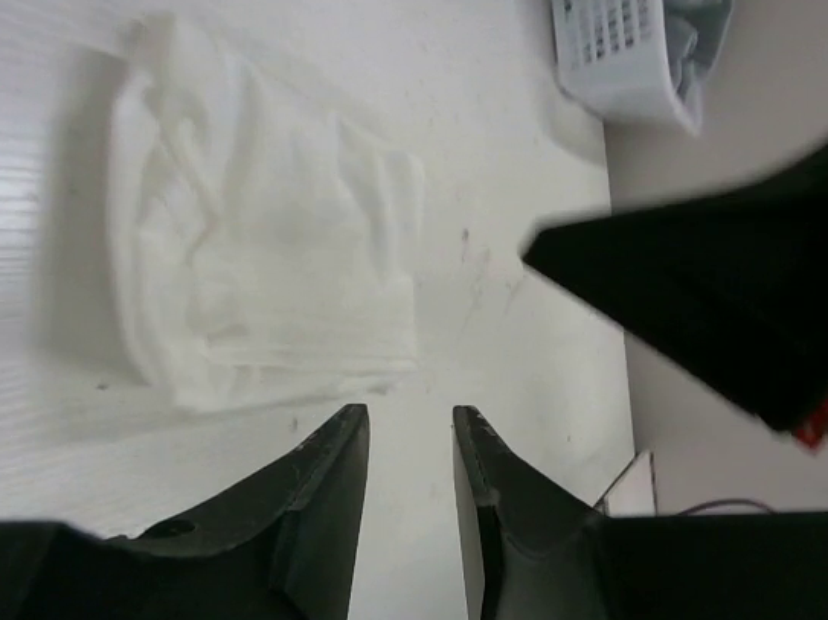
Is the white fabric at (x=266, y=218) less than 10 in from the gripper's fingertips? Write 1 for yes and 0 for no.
1

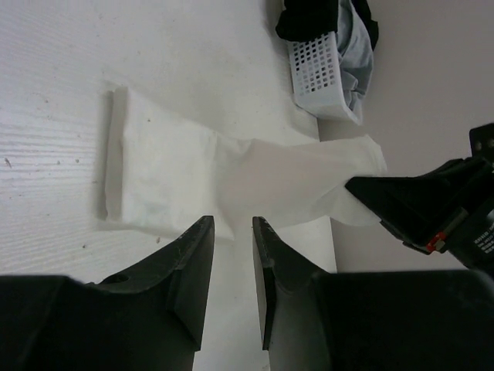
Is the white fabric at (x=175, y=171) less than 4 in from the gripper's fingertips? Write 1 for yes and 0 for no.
0

